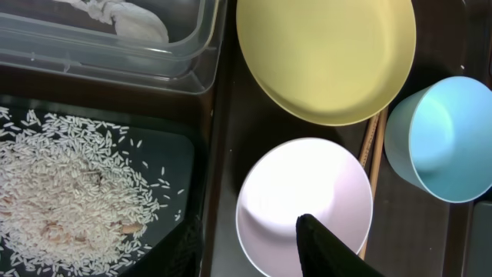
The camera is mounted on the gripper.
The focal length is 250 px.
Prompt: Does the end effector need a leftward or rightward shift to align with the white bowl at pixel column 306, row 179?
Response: right

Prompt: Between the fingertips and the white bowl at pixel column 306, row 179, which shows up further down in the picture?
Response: the fingertips

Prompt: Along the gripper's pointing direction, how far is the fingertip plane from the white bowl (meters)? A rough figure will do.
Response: 0.13

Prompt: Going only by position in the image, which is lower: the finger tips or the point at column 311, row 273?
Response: the point at column 311, row 273

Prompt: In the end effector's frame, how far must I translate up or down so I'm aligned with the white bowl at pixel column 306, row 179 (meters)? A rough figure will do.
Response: 0.07 down

